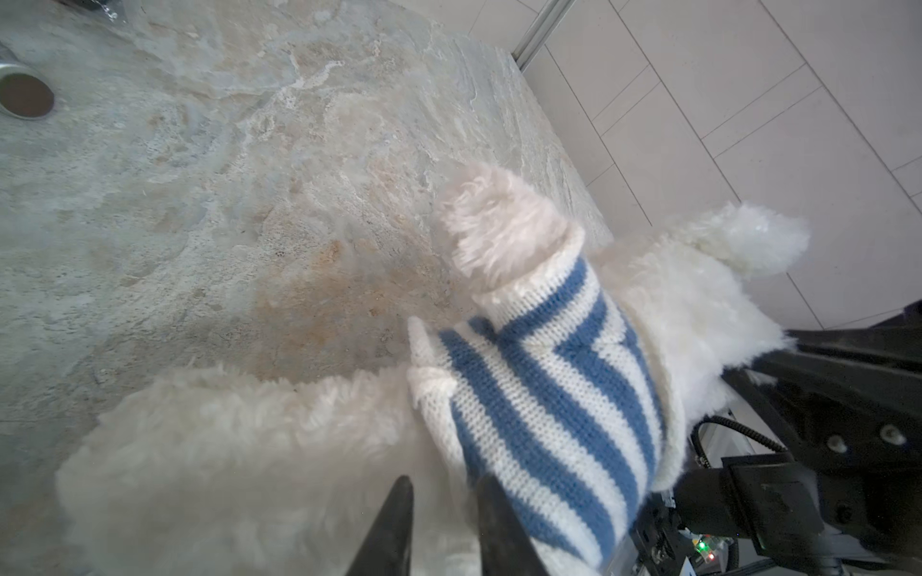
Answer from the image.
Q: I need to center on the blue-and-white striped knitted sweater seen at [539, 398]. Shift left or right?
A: right
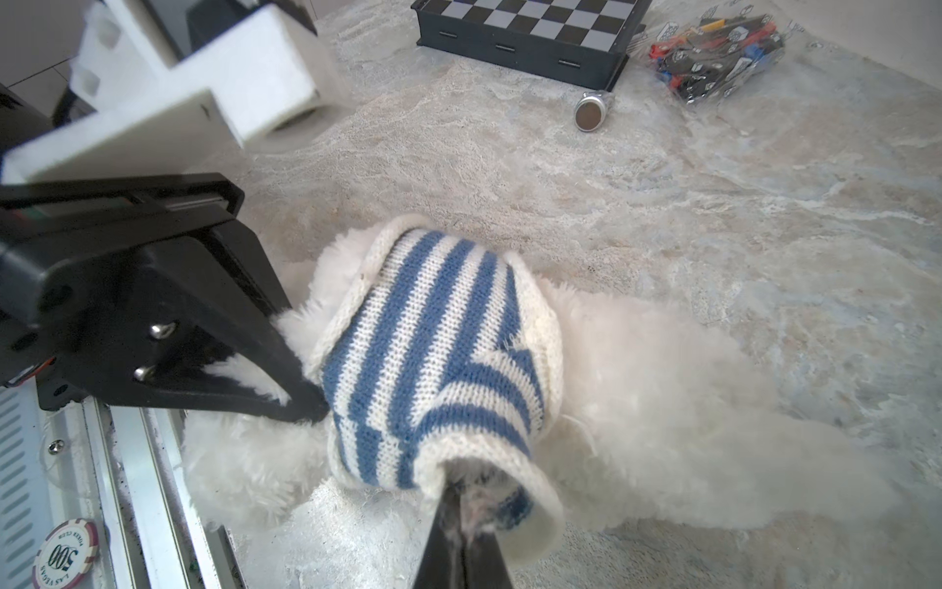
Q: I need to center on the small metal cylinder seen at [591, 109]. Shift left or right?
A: right
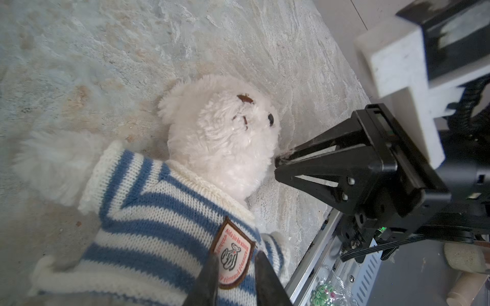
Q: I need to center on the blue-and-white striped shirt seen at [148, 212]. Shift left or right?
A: left
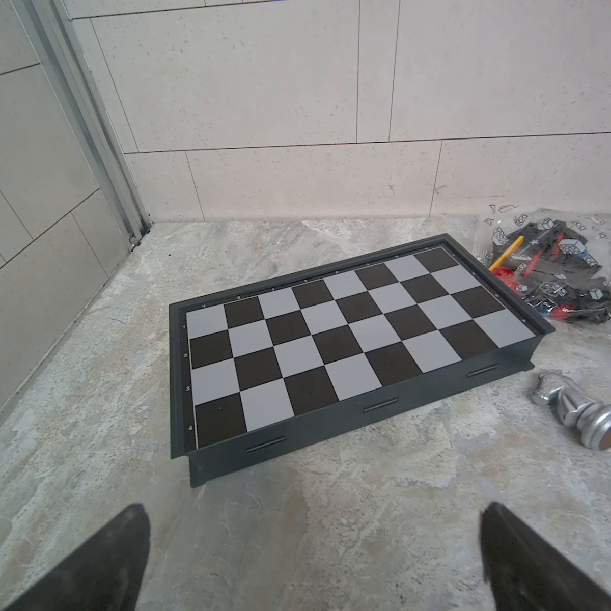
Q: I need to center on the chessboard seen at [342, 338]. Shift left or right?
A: right
